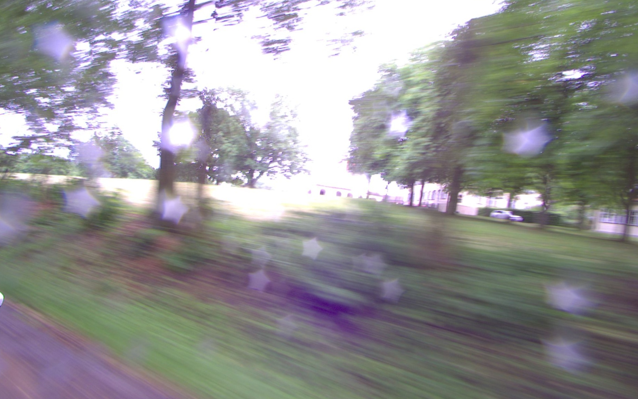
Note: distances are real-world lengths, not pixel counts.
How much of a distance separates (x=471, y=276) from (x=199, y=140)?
4.87m

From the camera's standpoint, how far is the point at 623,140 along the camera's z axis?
3.75 meters

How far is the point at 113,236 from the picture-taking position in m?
7.16

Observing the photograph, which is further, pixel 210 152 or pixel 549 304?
pixel 210 152

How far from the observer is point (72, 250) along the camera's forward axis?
6.90 meters

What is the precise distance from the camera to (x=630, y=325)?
341cm

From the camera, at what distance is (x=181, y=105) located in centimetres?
627

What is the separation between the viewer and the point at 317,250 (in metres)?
4.65

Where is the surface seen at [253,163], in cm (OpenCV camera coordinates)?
(-1303, -691, 6861)

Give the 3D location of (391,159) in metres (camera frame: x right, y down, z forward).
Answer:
(6.96, -3.74, 32.82)

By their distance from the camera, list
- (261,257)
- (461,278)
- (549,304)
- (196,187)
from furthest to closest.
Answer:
(196,187), (261,257), (461,278), (549,304)

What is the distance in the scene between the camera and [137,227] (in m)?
7.32

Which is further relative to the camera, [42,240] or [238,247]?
[42,240]

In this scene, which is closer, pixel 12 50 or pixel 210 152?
pixel 12 50

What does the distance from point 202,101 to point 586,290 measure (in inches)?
248

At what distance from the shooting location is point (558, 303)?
376 cm

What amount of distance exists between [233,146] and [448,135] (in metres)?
65.1

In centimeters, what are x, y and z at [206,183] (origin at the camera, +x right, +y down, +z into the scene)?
(-200, -26, 612)

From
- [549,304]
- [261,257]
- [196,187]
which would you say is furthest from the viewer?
[196,187]

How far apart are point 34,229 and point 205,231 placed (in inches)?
225

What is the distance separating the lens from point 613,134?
3.70 meters

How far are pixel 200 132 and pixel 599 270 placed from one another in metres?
6.43

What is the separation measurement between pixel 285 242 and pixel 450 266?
2.82m
